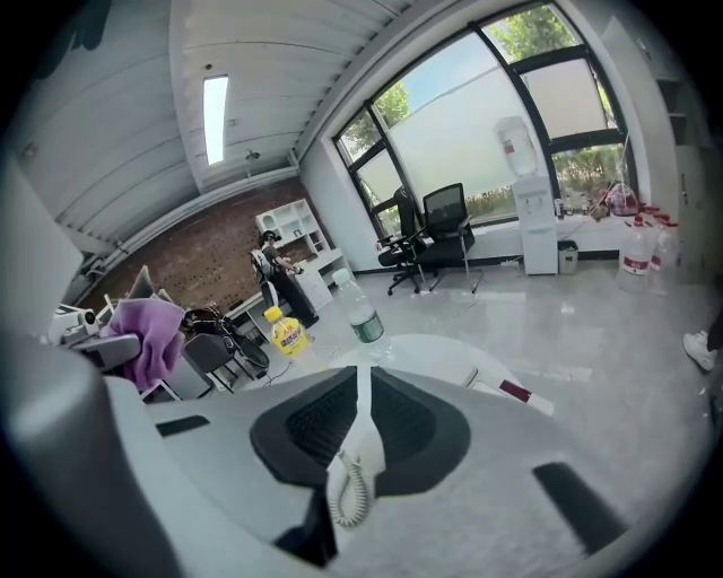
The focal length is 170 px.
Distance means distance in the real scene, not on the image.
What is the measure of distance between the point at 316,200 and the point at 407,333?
323.4cm

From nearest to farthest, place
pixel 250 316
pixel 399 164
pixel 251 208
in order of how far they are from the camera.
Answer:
1. pixel 399 164
2. pixel 250 316
3. pixel 251 208

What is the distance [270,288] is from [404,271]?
2007 mm

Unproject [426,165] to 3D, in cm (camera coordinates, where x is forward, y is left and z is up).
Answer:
(192.0, -83.0, 158.5)

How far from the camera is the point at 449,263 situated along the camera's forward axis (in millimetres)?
2111

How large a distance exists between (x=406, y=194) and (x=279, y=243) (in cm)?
234.6

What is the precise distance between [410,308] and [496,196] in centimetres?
166.8

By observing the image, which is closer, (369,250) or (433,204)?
(433,204)

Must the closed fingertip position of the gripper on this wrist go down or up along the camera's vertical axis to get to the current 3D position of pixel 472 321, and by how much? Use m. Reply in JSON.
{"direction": "down", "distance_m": 0.236}

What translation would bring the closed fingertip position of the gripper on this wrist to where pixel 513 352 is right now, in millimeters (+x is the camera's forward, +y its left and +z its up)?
(710, -934, -368)

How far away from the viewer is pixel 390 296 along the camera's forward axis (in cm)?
223.3

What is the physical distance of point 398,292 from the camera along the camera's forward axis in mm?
2194

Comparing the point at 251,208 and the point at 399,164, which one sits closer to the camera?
the point at 399,164

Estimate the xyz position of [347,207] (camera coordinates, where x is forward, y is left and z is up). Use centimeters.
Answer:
(288.7, 29.1, 139.1)

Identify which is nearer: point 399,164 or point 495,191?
point 495,191

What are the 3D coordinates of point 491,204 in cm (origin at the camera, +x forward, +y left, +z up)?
(165.3, -153.3, 95.9)

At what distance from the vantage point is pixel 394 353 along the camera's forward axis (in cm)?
39.1

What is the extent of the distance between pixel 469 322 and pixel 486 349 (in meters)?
0.303

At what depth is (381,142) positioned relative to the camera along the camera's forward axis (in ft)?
6.817

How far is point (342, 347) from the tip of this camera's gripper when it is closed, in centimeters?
171.7

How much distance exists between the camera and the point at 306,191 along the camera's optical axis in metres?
3.419

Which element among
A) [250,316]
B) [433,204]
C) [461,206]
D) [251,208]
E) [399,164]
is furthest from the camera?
[251,208]

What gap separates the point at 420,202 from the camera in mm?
2283

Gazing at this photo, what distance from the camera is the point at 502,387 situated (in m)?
0.165

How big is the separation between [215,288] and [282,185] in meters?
2.430

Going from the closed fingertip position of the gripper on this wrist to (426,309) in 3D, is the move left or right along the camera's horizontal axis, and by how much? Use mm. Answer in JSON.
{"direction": "right", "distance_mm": 631}

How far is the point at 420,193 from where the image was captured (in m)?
2.214
